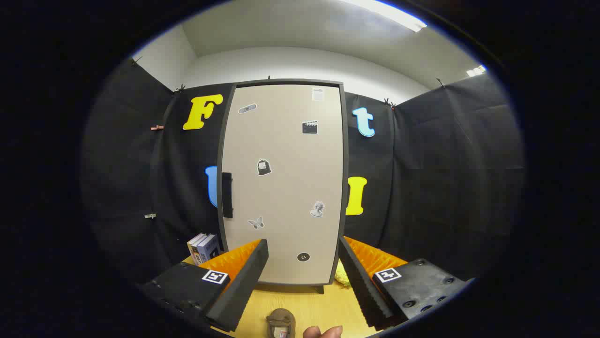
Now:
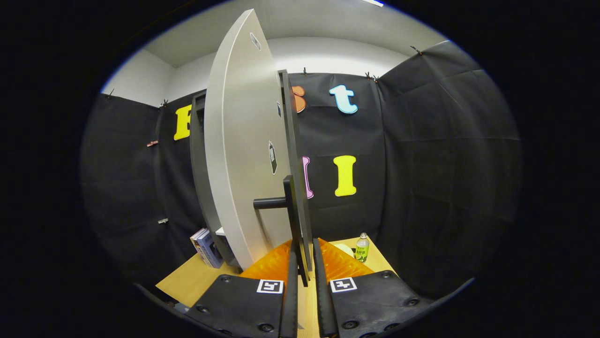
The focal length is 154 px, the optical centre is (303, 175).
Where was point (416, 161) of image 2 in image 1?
[421, 187]
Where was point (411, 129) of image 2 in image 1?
[420, 157]
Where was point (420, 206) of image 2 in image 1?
[420, 228]
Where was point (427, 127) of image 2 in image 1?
[435, 157]
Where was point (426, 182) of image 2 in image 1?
[429, 207]
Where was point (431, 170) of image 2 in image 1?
[435, 196]
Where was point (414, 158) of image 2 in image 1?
[420, 184]
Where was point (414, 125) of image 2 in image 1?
[423, 154]
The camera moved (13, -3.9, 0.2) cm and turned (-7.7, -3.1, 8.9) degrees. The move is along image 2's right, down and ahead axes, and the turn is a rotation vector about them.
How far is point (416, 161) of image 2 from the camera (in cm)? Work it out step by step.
Match in image 1: (421, 187)
Lens distortion: too large to triangulate
Depth ≈ 73.0 cm
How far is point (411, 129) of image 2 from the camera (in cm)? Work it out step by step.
Match in image 1: (420, 157)
Lens distortion: too large to triangulate
Depth ≈ 72.6 cm
